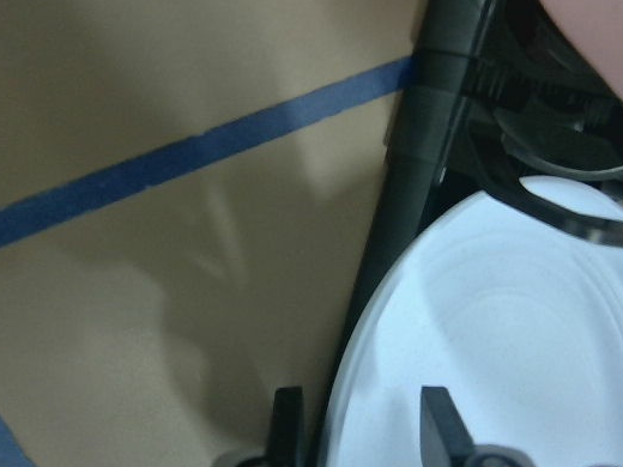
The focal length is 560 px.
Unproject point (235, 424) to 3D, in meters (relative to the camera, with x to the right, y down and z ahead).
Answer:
(-0.027, 0.068, 0.200)

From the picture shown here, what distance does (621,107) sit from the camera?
21.3 cm

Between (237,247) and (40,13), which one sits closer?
(40,13)

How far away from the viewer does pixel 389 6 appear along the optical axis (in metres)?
0.171

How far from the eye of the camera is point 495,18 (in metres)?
0.159

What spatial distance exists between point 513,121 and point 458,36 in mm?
35

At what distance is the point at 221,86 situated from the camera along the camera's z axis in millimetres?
156

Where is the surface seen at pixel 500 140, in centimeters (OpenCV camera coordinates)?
(5.9, -2.9, 17.2)

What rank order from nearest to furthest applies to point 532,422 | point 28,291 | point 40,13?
point 40,13
point 28,291
point 532,422

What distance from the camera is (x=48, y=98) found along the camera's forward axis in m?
0.138

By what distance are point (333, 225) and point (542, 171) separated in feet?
0.241

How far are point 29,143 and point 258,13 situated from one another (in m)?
0.069

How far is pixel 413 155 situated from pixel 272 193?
47 mm

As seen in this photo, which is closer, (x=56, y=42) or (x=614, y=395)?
(x=56, y=42)

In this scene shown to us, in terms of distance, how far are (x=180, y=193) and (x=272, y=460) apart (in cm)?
8.0

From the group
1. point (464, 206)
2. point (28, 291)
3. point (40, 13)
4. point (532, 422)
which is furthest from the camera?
point (532, 422)

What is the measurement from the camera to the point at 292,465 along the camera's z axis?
0.121 meters

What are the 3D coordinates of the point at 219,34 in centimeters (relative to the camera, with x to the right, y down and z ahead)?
(-2.5, -5.4, 15.1)

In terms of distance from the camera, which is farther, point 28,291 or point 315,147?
point 315,147

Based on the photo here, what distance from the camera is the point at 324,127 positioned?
0.577 feet

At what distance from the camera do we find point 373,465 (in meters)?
0.185

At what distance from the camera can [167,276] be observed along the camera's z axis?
0.552ft
